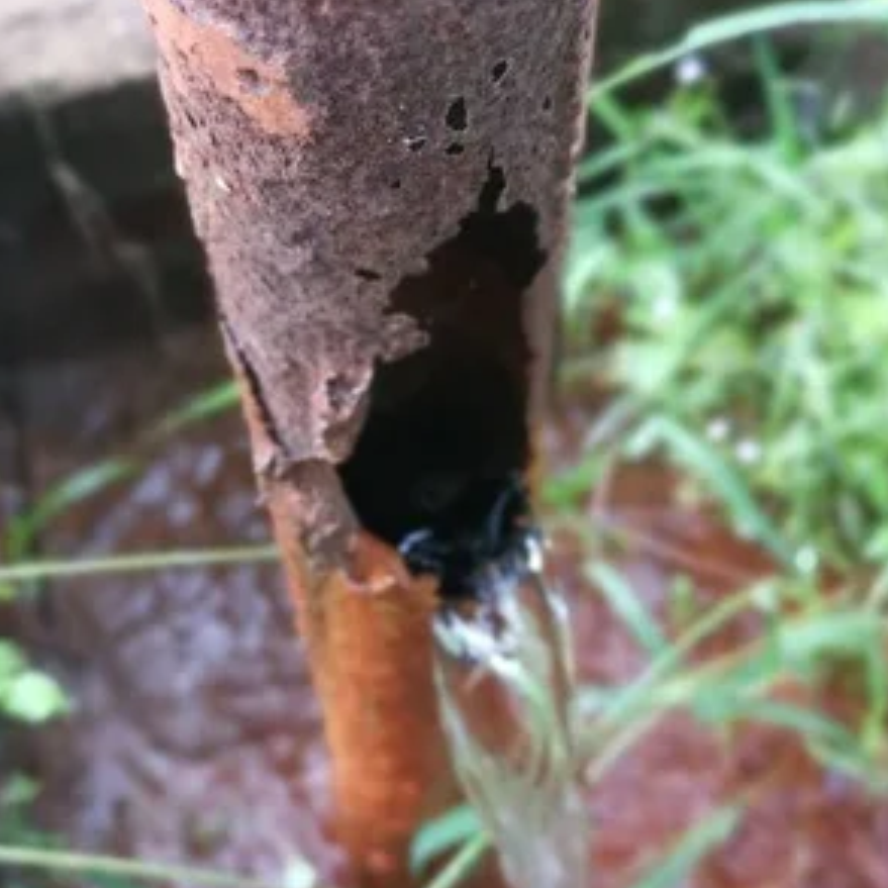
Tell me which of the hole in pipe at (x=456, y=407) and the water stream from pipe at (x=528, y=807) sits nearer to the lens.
hole in pipe
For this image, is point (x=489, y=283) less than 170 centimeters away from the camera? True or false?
True.
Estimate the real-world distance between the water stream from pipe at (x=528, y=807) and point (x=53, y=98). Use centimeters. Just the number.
44.1
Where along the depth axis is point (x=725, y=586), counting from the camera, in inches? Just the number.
46.6
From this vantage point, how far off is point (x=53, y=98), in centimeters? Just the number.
114.9
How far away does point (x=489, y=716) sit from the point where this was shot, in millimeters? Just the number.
891
